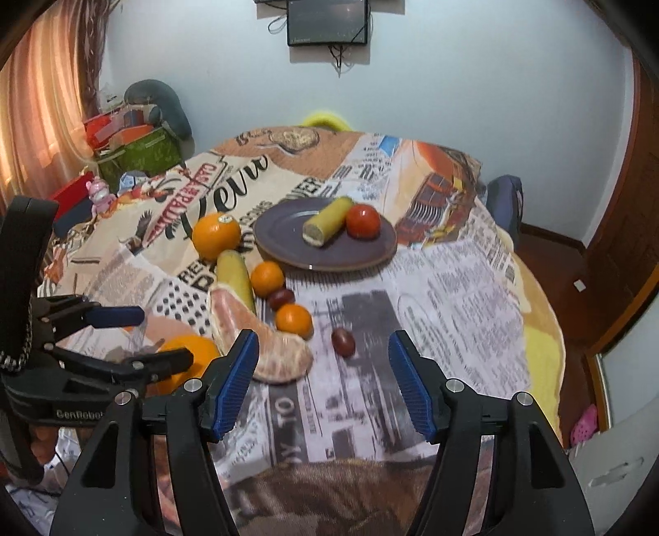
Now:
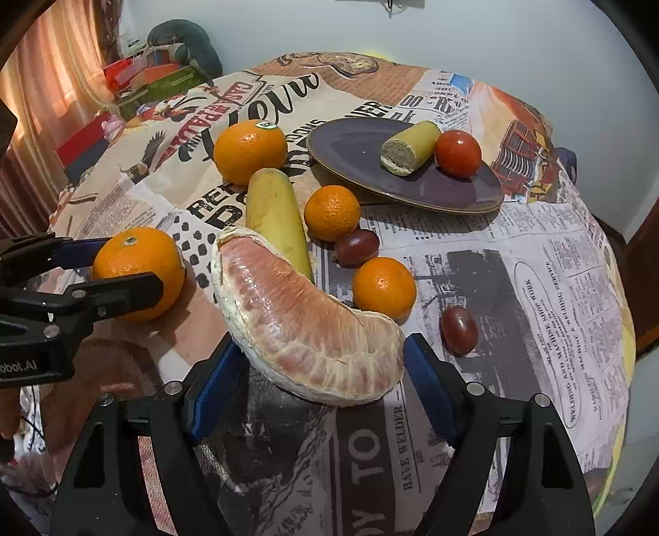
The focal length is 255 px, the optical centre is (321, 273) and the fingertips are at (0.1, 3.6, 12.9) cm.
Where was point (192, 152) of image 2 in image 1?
[174, 231]
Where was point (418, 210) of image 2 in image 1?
[325, 269]
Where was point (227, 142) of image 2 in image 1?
[200, 232]
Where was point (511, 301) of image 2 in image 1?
[391, 322]
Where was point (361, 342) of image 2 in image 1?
[277, 349]
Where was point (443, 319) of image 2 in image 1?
[332, 336]
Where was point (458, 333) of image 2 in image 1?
[340, 344]
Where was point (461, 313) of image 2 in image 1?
[342, 332]
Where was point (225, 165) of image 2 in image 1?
[200, 248]
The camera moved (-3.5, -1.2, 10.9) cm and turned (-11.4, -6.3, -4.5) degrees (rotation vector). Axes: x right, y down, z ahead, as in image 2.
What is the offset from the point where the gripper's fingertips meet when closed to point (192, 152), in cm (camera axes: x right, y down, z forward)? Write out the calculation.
Match in image 1: (174, 231)
Lens distortion: too large to triangulate
Depth ≈ 24.0 cm
Right of the camera ≈ -14.8 cm
Down from the camera ≈ -13.8 cm
From the fingertips = (right, down, depth) - fingertips = (-14.8, -13.8, 24.0) - (0.1, 3.6, 12.9) = (-14.9, -17.4, 11.1) cm
Between the fingers? no
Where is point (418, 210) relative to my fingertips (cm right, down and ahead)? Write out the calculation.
Match in image 1: (325, 269)
Lens distortion: too large to triangulate
Depth ≈ 18.5 cm
Right of the camera ≈ 7.5 cm
Down from the camera ≈ -4.9 cm
From the fingertips = (right, down, depth) - fingertips = (7.5, -4.9, 18.5) - (0.1, 3.6, 12.9) = (7.4, -8.5, 5.6) cm
Between the fingers? no
